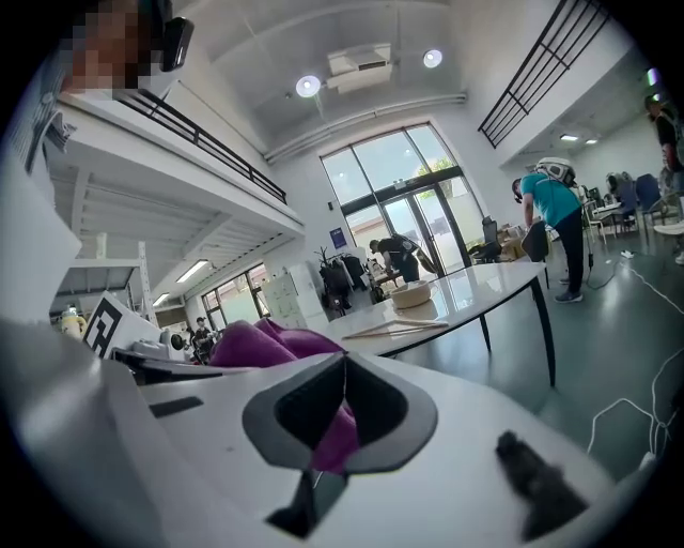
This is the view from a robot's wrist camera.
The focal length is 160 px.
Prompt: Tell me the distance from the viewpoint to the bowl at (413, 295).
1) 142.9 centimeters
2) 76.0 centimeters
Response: 2

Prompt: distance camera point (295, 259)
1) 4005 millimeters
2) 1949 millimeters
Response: 1

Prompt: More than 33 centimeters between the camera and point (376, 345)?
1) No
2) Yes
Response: 2

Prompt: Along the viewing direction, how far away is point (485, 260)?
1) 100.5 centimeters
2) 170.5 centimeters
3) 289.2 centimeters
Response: 3

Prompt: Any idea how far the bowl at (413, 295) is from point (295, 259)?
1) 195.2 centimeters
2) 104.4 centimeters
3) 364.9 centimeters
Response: 3

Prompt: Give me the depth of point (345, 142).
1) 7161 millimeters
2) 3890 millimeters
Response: 2

